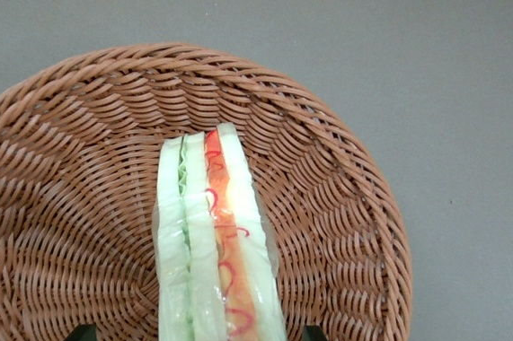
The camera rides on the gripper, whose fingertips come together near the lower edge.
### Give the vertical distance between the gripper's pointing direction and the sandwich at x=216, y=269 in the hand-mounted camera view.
0.034 m up

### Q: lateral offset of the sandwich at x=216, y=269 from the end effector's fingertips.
0.007 m to the right

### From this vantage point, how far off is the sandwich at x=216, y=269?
0.145 m

